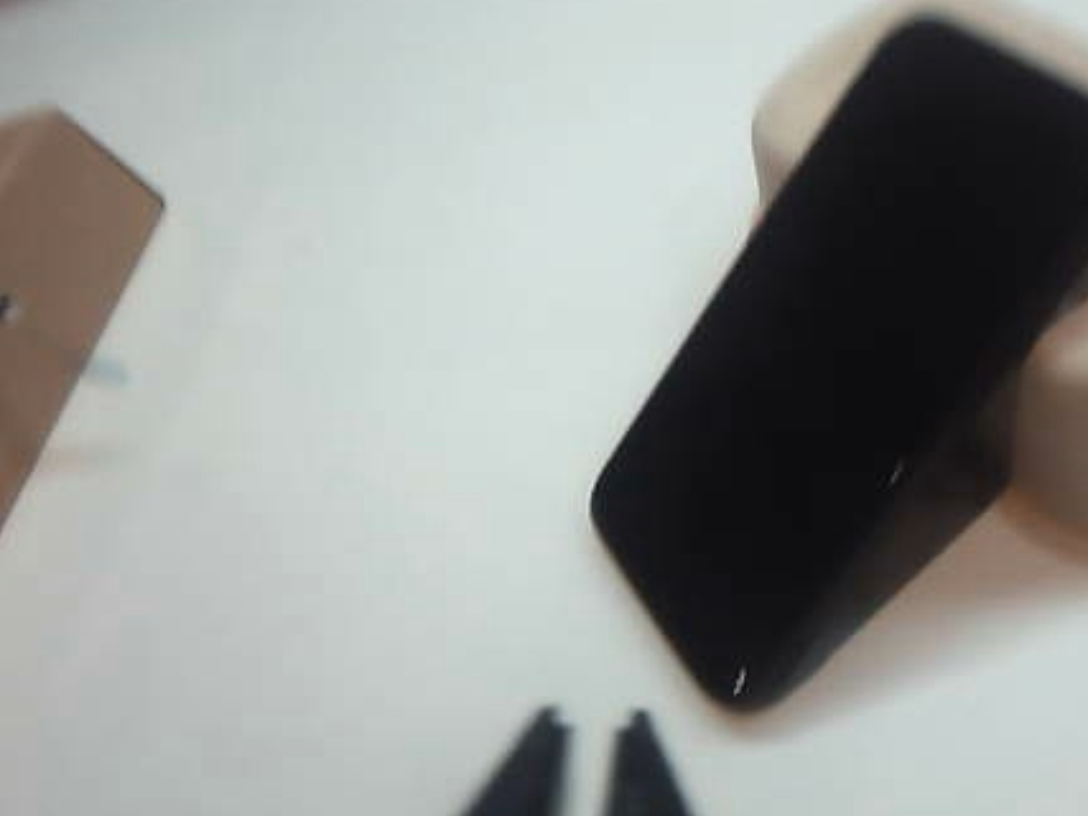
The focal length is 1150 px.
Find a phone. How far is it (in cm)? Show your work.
Pixel: (768, 511)
Edge pixels: (685, 661), (1054, 77)
Apparent span = √((1054 − 685)² + (661 − 77)²) = 691 px
True span ≈ 16.3 cm
Depth = focal length × true span ÷ apparent span = 1150 × 16.3 ÷ 691 = 27.1 cm
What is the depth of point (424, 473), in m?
0.372
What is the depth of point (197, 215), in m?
0.532
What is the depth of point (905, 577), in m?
0.286
